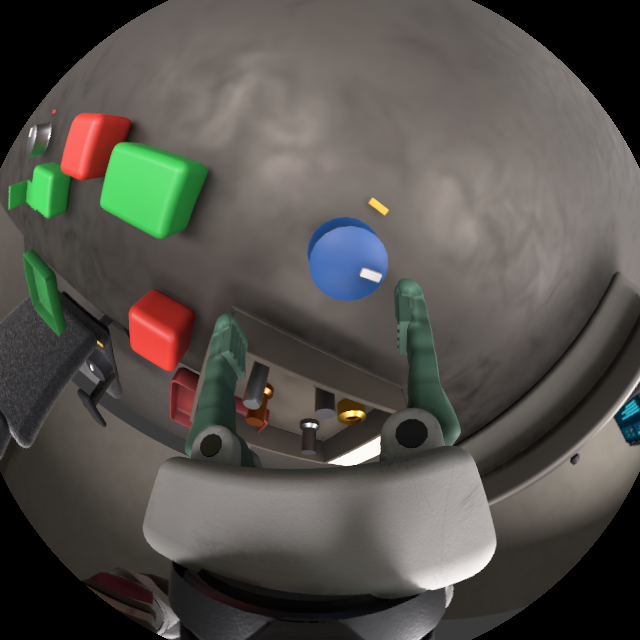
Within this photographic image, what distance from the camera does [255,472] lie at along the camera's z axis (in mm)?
40

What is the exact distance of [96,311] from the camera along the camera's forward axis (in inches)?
41.27

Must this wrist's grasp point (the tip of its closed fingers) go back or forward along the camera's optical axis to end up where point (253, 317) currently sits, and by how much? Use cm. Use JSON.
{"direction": "forward", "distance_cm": 5.1}

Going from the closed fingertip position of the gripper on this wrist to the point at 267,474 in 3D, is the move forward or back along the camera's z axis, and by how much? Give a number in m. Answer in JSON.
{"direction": "back", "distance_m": 0.097}

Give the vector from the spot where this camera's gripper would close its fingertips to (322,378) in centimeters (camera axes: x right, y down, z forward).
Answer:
(0.5, 5.4, 4.3)

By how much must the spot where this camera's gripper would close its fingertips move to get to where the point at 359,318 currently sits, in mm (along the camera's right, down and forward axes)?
(40, 2, 62)

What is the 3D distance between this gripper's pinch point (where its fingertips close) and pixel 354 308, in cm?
6.6

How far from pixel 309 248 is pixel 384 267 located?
57mm

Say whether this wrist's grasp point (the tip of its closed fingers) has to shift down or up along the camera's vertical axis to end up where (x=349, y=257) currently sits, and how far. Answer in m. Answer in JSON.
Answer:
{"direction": "up", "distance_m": 0.035}

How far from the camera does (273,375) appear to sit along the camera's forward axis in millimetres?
228

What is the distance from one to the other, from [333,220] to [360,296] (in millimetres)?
58

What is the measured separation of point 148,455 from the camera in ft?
7.272

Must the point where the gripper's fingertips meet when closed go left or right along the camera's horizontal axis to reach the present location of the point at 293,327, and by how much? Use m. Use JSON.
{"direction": "left", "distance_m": 0.022}

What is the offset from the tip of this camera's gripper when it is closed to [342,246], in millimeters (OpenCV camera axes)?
(17, -41, -12)

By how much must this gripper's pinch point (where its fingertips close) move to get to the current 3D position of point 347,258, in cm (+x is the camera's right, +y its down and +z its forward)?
(2.0, -3.4, -0.8)

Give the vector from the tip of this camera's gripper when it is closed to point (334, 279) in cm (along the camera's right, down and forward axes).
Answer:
(1.2, -2.2, 0.0)

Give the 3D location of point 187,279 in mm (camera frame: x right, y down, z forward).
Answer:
(-126, -38, 174)

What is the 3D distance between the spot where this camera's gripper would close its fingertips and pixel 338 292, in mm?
22

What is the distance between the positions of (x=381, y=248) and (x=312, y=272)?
0.154 ft

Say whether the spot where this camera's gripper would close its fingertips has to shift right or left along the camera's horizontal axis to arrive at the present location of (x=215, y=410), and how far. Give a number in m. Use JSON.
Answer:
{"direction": "left", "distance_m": 0.039}
